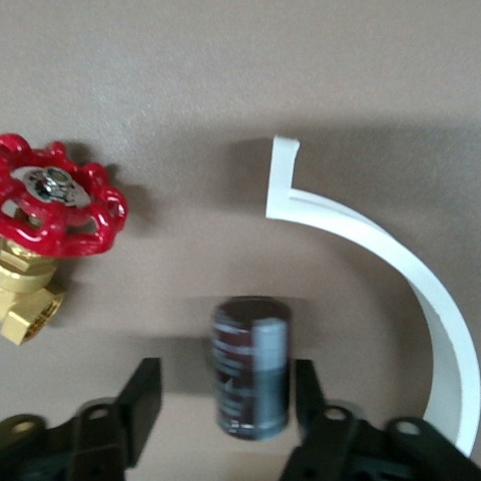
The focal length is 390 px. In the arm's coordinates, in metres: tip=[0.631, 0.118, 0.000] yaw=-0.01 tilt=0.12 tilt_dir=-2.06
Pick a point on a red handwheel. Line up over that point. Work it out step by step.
Red handwheel: pixel (28, 230)
Where the gripper would land: (226, 391)
Gap right in the image ≈ -0.050 m
Gap up in the image ≈ 0.077 m
Image right, in the arm's axes = (cos(yaw), sin(yaw)) = (cos(-0.01), sin(-0.01)) = (1.000, -0.010)
Image up, in the arm's axes = (-sin(yaw), cos(yaw)) = (0.010, 1.000)
Move = gap right · image right + gap up · image up = -0.050 · (1.000, -0.010) + 0.077 · (0.010, 1.000) = (-0.049, 0.077) m
New position = tip + move = (0.631, 0.118) + (-0.049, 0.077) = (0.582, 0.195) m
Distance to move = √((-0.049)² + 0.077²) = 0.091 m
Lined up before the move (within 0.02 m)? 0.091 ≥ 0.02, so no
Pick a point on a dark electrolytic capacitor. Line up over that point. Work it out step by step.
Dark electrolytic capacitor: pixel (250, 366)
Where the gripper would land: (226, 391)
Gap right in the image ≈ 0.012 m
Gap up in the image ≈ 0.024 m
Image right, in the arm's axes = (cos(yaw), sin(yaw)) = (cos(-0.01), sin(-0.01)) = (1.000, -0.010)
Image up, in the arm's axes = (-sin(yaw), cos(yaw)) = (0.010, 1.000)
Move = gap right · image right + gap up · image up = 0.012 · (1.000, -0.010) + 0.024 · (0.010, 1.000) = (0.012, 0.024) m
New position = tip + move = (0.631, 0.118) + (0.012, 0.024) = (0.643, 0.142) m
Distance to move = √(0.012² + 0.024²) = 0.027 m
Lined up before the move (within 0.02 m)? 0.027 ≥ 0.02, so no
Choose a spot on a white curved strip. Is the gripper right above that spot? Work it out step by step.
White curved strip: pixel (408, 271)
Where the gripper would land: (226, 391)
Gap right in the image ≈ 0.064 m
Gap up in the image ≈ 0.059 m
Image right, in the arm's axes = (cos(yaw), sin(yaw)) = (cos(-0.01), sin(-0.01)) = (1.000, -0.010)
Image up, in the arm's axes = (-sin(yaw), cos(yaw)) = (0.010, 1.000)
Move = gap right · image right + gap up · image up = 0.064 · (1.000, -0.010) + 0.059 · (0.010, 1.000) = (0.065, 0.058) m
New position = tip + move = (0.631, 0.118) + (0.065, 0.058) = (0.696, 0.176) m
Distance to move = √(0.065² + 0.058²) = 0.087 m
Lined up (within 0.02 m)? 0.087 ≥ 0.02, so no
